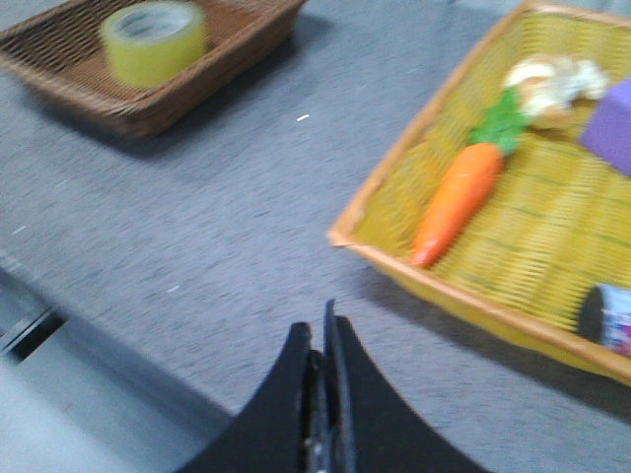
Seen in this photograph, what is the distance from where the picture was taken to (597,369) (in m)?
0.269

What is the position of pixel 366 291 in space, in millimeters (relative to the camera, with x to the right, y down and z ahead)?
(41, 51, 372)

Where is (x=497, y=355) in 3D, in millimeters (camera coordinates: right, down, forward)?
(126, 89, 333)

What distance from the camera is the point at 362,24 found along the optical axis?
2.211 ft

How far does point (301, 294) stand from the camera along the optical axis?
372mm

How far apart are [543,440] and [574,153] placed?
27.9 centimetres

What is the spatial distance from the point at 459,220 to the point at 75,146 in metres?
0.388

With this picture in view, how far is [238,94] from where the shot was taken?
22.28 inches

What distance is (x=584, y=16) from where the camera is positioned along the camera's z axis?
492mm

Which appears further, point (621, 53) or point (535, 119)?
point (621, 53)

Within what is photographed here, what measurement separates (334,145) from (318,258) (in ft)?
0.489

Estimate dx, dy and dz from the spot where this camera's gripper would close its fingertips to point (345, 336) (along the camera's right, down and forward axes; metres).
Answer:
(0.004, -0.008, -0.014)

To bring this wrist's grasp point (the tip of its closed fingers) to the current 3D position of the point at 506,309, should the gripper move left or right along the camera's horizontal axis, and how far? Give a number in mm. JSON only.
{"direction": "right", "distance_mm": 109}

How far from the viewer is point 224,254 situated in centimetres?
40.1

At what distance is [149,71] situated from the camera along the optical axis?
0.533 m

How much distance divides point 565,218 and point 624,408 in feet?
0.518

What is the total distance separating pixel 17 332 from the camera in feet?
1.954

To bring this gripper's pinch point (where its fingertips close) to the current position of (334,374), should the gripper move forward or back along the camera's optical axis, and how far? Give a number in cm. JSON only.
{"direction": "back", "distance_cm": 2.8}

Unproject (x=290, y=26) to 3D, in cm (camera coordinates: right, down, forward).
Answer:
(-2.8, -24.8, 60.9)

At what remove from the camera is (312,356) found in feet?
0.313

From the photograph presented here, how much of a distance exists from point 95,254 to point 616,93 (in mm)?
456

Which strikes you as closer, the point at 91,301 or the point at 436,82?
the point at 91,301

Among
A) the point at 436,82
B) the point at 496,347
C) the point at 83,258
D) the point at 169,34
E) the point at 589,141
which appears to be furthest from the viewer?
the point at 436,82

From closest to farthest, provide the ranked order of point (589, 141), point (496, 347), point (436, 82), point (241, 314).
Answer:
point (496, 347) < point (241, 314) < point (589, 141) < point (436, 82)

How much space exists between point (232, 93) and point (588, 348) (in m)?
0.445

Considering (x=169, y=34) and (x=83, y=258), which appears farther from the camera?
(x=169, y=34)

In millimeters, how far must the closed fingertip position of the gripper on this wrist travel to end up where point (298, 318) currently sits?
244
